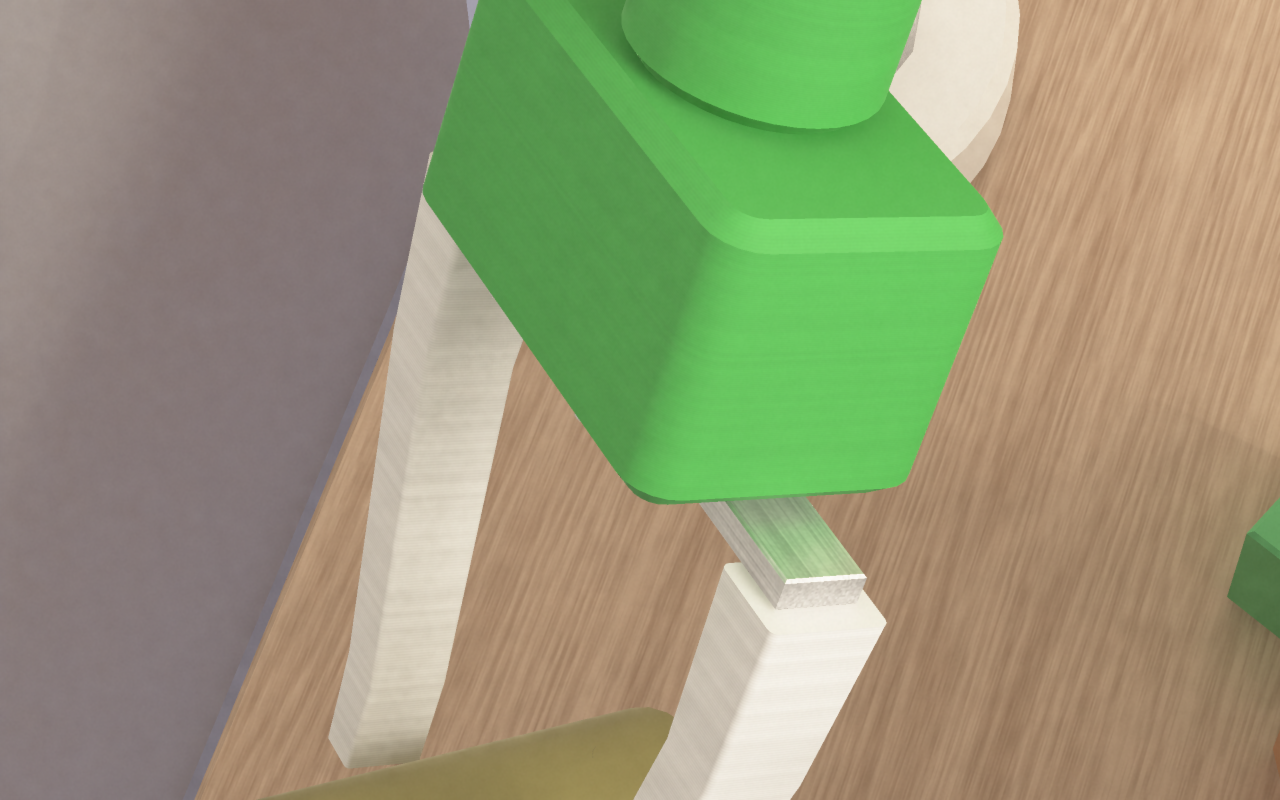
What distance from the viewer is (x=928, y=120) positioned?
1.034 metres

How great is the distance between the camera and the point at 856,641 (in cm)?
59.1

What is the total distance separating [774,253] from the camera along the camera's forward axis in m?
0.563

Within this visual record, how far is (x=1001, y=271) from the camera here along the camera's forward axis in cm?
105.3

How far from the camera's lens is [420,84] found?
5.454 ft

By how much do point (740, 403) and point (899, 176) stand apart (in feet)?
0.142

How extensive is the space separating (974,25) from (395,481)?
39.7cm

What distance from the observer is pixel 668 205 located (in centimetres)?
57.2

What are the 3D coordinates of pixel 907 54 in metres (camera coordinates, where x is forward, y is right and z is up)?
(1.040, 0.073, 0.094)

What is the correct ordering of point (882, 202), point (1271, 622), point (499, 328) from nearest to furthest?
point (882, 202) < point (499, 328) < point (1271, 622)

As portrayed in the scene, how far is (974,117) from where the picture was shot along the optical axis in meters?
1.035

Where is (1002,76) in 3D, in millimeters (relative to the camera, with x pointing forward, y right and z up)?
(1042, 99, 88)

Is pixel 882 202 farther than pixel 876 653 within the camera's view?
No

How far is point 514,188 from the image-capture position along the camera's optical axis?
612 mm

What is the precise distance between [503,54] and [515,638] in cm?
41.3

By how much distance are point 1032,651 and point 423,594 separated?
33.6cm

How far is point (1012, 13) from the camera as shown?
1050 mm

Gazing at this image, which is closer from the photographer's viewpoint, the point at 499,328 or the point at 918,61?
the point at 499,328

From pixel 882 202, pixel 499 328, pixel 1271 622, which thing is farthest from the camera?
pixel 1271 622

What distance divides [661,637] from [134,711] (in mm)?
548

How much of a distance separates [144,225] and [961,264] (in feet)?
2.584

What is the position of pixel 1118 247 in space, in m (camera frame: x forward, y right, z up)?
(1.055, 0.132, 0.042)
